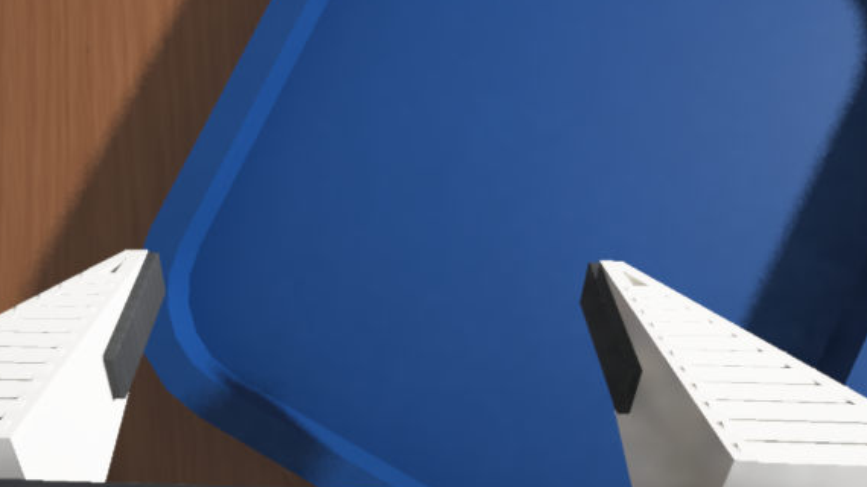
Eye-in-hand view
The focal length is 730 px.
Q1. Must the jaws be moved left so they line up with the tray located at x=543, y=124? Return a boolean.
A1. False

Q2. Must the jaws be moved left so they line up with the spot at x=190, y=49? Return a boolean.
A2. True

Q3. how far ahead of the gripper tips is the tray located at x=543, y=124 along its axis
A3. About 2.0 in.

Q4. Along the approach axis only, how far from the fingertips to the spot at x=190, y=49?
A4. 2.9 in or so.

